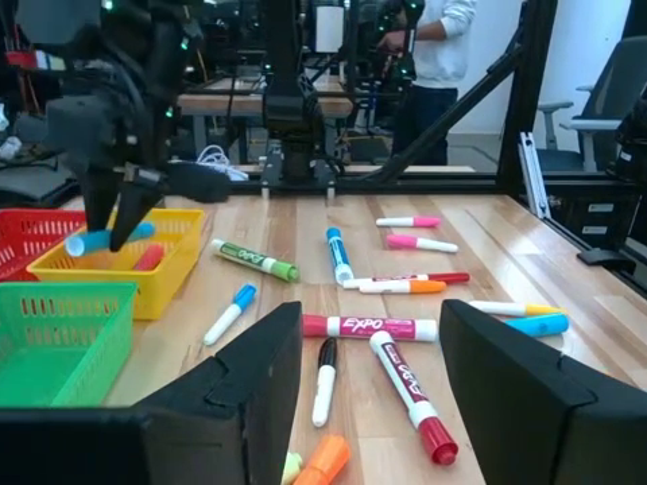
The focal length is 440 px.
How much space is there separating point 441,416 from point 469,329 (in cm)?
24.0

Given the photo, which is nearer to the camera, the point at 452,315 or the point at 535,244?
the point at 452,315

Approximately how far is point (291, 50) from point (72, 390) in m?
0.52

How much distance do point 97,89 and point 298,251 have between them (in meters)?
0.28

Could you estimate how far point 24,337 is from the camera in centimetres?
35.4

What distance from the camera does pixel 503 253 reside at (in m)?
0.54

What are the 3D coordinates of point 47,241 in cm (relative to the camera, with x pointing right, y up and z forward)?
(-31.4, 0.1, 50.3)

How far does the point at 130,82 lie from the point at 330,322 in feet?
0.82

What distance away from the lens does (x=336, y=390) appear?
1.056ft

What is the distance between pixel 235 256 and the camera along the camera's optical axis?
500 mm

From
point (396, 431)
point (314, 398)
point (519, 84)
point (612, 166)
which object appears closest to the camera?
point (396, 431)

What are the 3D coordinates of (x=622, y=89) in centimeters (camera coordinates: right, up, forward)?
(134.5, 68.9, 191.3)

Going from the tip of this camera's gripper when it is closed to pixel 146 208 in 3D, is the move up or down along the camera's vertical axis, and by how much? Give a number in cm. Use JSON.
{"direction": "up", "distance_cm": 5.1}

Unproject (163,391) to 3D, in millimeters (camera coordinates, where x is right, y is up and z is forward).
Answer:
(-23, -22, 64)

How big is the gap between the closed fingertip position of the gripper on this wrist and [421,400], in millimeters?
207

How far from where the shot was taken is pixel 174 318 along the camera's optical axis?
0.41m

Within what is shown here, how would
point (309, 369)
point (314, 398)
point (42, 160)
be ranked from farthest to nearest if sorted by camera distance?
point (42, 160)
point (309, 369)
point (314, 398)

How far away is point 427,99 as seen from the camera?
2.04 meters

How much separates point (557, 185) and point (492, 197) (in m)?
0.12

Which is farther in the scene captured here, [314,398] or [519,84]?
[519,84]

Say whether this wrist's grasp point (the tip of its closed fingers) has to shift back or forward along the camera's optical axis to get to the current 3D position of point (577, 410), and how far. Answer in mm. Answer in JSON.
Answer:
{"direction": "back", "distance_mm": 52}

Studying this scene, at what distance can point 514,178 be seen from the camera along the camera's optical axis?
0.73 metres

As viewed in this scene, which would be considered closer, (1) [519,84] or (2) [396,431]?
(2) [396,431]

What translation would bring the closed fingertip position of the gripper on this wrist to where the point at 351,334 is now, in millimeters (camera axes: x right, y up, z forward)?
(11, -59, 263)

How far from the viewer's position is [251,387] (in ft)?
0.21

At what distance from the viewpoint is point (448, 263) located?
51.1cm

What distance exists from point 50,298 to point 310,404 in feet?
0.73
